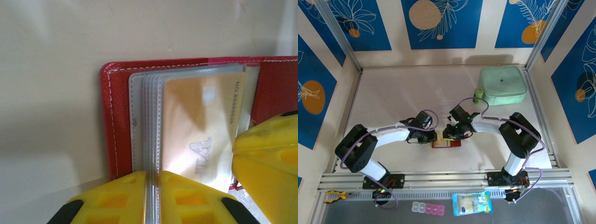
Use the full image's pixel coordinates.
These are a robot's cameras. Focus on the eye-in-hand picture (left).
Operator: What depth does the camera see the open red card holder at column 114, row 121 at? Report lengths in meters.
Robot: 0.079 m.
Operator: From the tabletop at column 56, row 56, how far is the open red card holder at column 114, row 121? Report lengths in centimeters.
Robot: 3.3 cm.
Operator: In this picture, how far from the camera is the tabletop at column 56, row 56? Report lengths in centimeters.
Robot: 6.6 cm.
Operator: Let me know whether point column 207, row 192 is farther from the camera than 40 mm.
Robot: Yes.
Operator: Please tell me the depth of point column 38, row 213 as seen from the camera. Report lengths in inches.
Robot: 3.2 in.
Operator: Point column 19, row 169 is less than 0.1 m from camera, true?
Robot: Yes.
